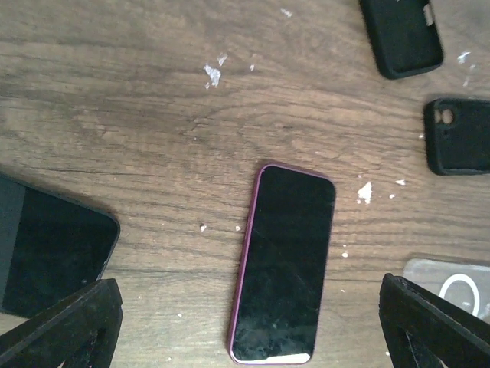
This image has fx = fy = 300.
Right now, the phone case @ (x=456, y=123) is 31.5 cm from the gripper tips.
